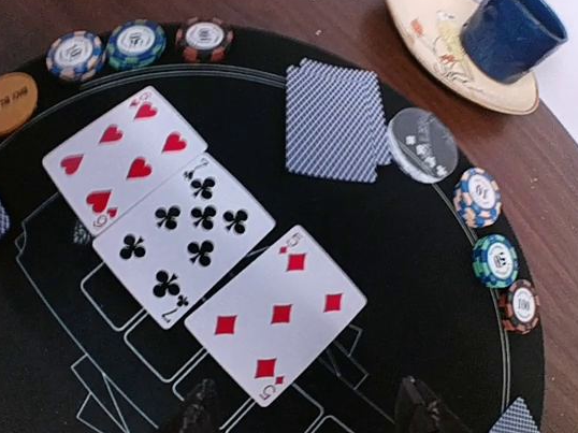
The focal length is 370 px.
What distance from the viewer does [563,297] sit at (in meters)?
0.26

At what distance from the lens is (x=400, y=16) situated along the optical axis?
293 mm

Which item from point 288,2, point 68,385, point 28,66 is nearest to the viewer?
point 68,385

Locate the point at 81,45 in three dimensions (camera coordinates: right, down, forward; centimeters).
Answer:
(-14.2, -11.4, 20.1)

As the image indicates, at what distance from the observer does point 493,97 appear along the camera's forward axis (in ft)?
0.98

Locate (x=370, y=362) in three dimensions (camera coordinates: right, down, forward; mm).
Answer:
(46, 84, 194)

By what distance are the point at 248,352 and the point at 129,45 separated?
20.6 centimetres

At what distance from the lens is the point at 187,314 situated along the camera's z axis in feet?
0.58

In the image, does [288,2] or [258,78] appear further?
[288,2]

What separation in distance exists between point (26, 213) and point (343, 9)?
0.31m

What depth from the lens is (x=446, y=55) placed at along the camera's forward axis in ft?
1.00

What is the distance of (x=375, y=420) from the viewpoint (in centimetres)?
18.2

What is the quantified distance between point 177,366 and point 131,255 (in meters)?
0.06

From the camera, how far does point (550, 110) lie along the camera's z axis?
36.0 cm

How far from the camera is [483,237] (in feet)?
0.79

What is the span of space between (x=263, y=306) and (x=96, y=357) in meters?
0.09

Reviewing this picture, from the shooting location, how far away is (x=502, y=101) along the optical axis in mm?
296

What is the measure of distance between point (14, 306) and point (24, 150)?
9.2 centimetres

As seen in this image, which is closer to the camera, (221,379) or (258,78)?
(221,379)

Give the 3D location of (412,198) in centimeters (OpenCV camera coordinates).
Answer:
(8.5, -1.2, 24.1)

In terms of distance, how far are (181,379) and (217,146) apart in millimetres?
134

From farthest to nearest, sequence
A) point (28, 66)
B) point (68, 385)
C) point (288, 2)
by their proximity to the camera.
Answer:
1. point (288, 2)
2. point (28, 66)
3. point (68, 385)

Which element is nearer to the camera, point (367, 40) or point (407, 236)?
point (407, 236)
